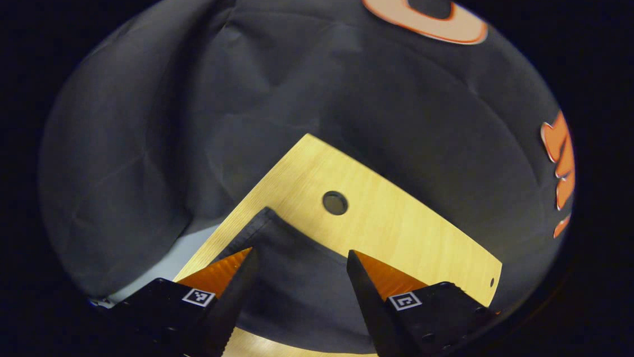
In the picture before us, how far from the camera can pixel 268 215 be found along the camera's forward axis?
0.942 ft

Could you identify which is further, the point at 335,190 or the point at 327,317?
the point at 335,190

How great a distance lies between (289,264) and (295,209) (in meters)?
0.113

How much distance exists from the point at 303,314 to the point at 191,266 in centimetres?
19.6

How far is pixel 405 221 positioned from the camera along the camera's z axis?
0.380 m

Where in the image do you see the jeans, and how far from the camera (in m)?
(294,273), 0.244 m

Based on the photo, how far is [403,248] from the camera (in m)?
0.333

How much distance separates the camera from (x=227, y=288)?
0.266ft

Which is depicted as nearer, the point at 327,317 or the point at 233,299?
the point at 233,299

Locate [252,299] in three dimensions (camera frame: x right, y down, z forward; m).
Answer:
(-0.092, 0.205, 0.196)

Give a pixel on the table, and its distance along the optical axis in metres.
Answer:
(395, 222), 0.370 metres

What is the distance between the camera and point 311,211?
1.069 feet

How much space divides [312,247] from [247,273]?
173mm

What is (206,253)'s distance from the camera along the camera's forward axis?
217 millimetres

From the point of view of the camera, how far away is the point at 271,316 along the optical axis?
188 millimetres

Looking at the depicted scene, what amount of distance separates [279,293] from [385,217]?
27.9 cm

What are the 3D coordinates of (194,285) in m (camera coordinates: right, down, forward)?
(-0.076, 0.077, 0.074)

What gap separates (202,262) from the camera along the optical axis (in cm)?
20.5

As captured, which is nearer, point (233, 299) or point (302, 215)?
point (233, 299)
